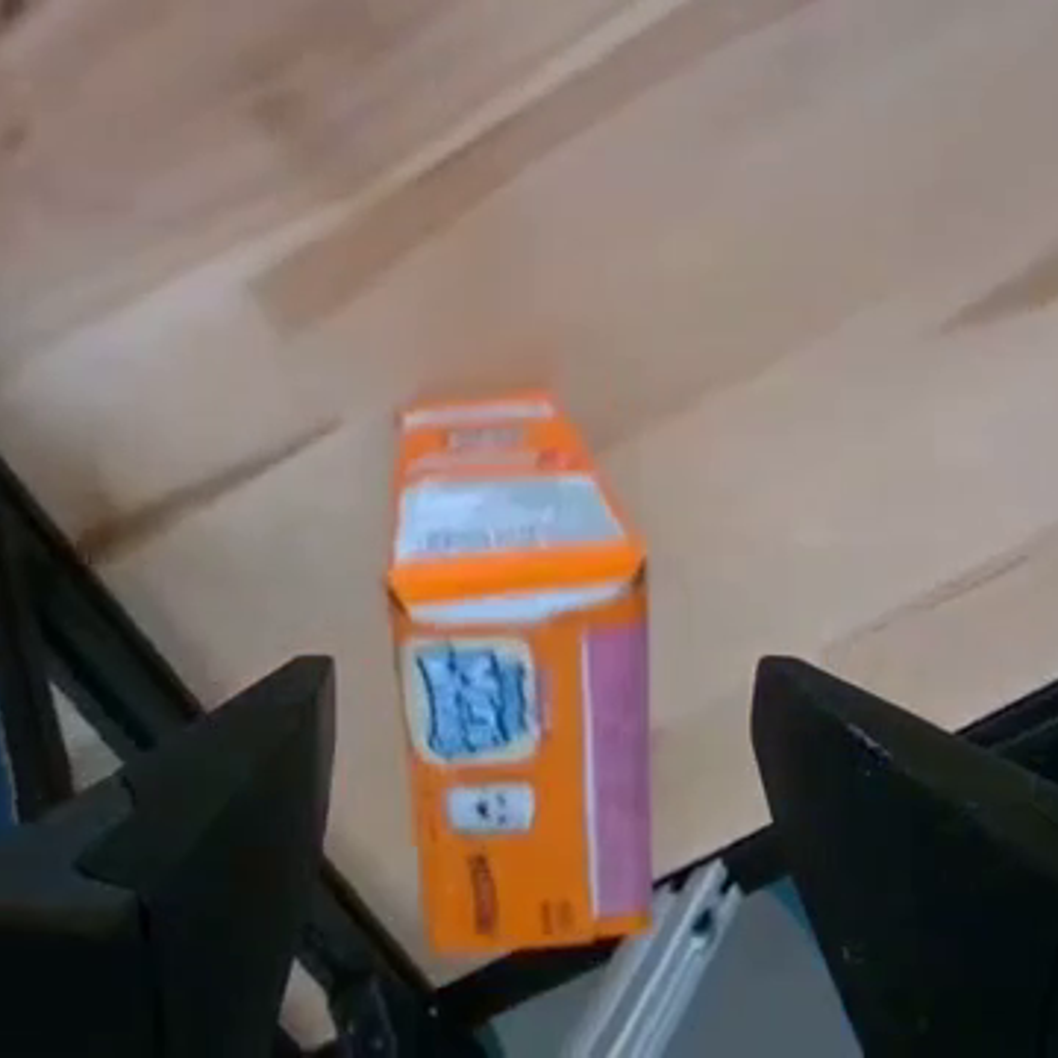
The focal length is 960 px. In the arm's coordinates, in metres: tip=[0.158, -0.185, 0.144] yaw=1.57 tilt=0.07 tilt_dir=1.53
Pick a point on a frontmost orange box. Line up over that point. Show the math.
Frontmost orange box: pixel (518, 562)
Going straight down, the gripper lands at: (513, 551)
Error right in the picture ≈ 0.001 m
Error up in the picture ≈ -0.001 m
Picture right, in the arm's axes = (cos(yaw), sin(yaw)) = (cos(1.57), sin(1.57)) = (0.001, 1.000)
Picture up, in the arm's axes = (-sin(yaw), cos(yaw)) = (-1.000, 0.001)
Move = error right × picture right + error up × picture up = 0.001 × (0.001, 1.000) + (-0.001) × (-1.000, 0.001) = (0.001, 0.001) m
Goal = tip + move = (0.158, -0.185) + (0.001, 0.001) = (0.159, -0.184) m
Length of the move = √(0.001² + 0.001²) = 0.001 m
Lined up already (within 0.02 m)? 0.001 < 0.02, so yes
